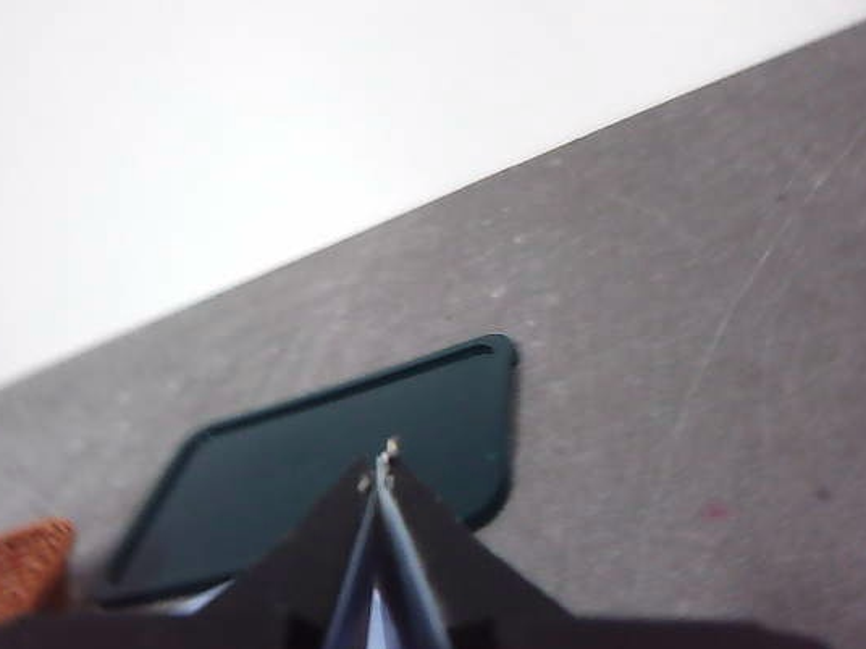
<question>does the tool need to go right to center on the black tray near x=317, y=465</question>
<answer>no</answer>
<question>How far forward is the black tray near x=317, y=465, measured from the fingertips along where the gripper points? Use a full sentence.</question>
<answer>The approach-axis offset between the TCP and the black tray near x=317, y=465 is 27.6 centimeters.</answer>
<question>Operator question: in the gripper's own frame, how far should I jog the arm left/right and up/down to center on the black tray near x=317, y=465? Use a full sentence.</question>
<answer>The sideways and vertical offset from the gripper's axis to the black tray near x=317, y=465 is 3.7 centimeters left and 16.1 centimeters down.</answer>
